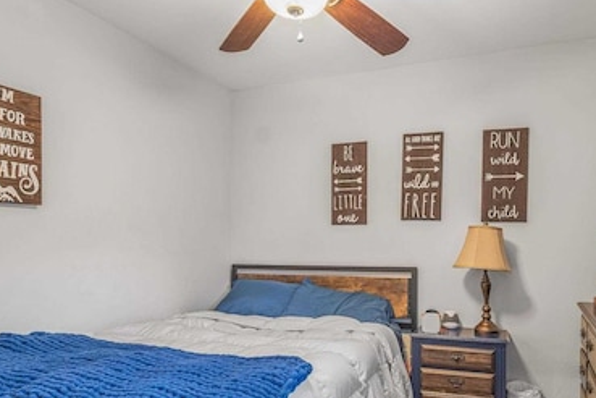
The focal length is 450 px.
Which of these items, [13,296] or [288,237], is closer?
[13,296]

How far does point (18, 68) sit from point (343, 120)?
80.4 inches

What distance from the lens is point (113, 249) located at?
3053 millimetres

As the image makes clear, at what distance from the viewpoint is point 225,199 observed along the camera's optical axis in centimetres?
402

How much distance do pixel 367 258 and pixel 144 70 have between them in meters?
2.03

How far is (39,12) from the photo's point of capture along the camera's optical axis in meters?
2.78

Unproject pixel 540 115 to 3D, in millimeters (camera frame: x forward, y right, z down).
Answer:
(2965, 1665, -567)

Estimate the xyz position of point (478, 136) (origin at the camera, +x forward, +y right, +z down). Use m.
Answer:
(3.14, 1.30, -0.44)

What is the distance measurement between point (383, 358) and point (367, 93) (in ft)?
6.67

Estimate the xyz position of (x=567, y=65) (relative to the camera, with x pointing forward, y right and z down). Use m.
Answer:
(2.91, 1.81, -0.89)

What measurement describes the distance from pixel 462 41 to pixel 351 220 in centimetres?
147

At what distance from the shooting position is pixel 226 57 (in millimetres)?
3495

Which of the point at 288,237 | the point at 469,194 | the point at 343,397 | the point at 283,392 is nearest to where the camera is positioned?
the point at 283,392

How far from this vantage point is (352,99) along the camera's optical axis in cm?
362

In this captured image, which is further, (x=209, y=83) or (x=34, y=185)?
(x=209, y=83)

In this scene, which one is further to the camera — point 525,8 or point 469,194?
point 469,194

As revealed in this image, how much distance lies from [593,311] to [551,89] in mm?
1574

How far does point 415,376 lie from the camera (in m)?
2.73

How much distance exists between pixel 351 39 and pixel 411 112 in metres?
0.70

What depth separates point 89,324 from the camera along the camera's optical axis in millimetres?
2861

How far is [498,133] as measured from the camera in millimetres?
3046

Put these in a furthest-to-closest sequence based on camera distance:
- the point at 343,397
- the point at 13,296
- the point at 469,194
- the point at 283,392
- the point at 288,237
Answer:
the point at 288,237, the point at 469,194, the point at 13,296, the point at 343,397, the point at 283,392

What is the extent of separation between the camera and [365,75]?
3.58 metres
